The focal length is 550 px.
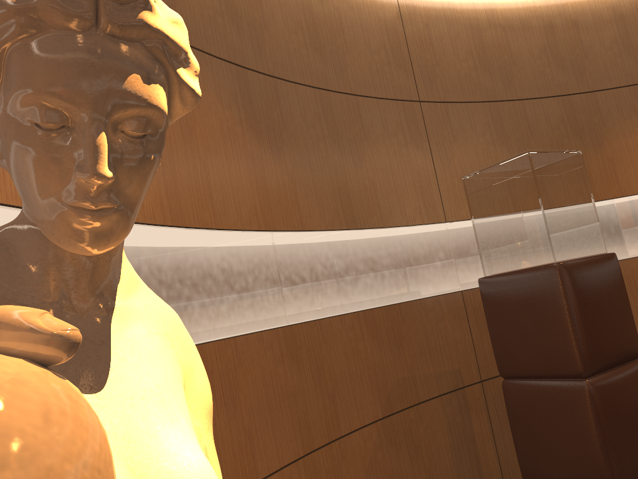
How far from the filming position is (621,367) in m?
2.40

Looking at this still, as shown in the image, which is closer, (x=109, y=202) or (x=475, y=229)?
(x=109, y=202)

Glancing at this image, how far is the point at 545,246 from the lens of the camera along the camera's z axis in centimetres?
238

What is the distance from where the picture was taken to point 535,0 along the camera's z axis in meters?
3.81

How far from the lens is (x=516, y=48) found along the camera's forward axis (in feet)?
12.2

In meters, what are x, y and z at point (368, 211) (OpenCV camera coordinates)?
(0.26, -0.15, 2.88)

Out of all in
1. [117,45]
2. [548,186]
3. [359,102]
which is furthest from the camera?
[359,102]

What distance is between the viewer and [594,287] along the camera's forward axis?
237 cm

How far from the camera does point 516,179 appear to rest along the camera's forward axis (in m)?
2.48

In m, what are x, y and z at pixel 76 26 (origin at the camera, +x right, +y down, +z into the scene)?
(-0.19, -0.17, 0.43)

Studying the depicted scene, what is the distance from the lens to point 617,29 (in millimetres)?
3839

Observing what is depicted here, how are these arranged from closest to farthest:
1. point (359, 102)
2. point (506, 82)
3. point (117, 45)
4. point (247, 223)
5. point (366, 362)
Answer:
point (117, 45), point (247, 223), point (366, 362), point (359, 102), point (506, 82)

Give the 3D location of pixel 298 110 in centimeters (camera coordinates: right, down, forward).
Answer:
(-10, -63, 269)

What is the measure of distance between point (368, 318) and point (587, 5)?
2.84 metres

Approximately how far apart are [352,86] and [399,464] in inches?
76.9

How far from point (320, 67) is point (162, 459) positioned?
2.65 metres

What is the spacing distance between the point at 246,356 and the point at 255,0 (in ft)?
5.49

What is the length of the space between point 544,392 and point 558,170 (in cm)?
99

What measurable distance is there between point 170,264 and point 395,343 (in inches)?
54.5

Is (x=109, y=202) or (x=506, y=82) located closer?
(x=109, y=202)

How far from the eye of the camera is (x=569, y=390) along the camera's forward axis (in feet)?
7.59

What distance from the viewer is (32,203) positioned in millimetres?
463

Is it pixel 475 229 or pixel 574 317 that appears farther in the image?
pixel 475 229
